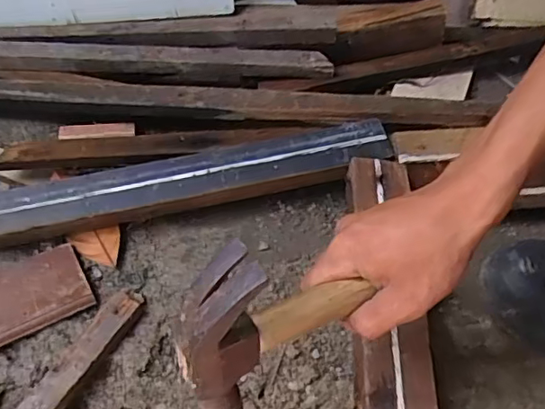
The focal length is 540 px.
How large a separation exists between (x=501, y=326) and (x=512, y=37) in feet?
1.456

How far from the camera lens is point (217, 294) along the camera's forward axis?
29.7 cm

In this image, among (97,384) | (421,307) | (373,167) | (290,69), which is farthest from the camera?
(290,69)

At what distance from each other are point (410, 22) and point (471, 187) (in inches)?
19.51

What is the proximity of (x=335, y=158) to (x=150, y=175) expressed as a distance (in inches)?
8.29

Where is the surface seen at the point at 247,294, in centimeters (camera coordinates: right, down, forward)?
(-1.4, 4.8, 28.8)

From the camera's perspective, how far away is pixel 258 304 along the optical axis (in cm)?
59.9

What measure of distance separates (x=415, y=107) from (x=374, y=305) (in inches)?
14.57

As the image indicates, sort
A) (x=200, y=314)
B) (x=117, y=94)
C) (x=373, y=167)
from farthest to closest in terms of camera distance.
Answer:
(x=117, y=94) > (x=373, y=167) > (x=200, y=314)

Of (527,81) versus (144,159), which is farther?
(144,159)

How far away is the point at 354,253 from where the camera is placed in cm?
34.8

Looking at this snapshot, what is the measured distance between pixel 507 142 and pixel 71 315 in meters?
0.452

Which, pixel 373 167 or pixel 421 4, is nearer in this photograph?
pixel 373 167

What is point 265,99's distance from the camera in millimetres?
664

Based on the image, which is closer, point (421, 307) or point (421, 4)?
point (421, 307)

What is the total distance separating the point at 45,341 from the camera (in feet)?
1.812

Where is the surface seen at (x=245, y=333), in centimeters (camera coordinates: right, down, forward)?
(-1.7, 7.6, 31.9)

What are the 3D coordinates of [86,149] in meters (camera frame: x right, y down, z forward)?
(-0.217, -0.064, 0.621)

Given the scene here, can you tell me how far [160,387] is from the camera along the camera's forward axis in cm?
53.2

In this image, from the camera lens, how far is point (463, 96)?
80.4 cm

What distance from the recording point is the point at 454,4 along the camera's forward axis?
2.810 feet

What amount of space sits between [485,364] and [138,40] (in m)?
0.578

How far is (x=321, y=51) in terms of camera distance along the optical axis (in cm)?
75.7
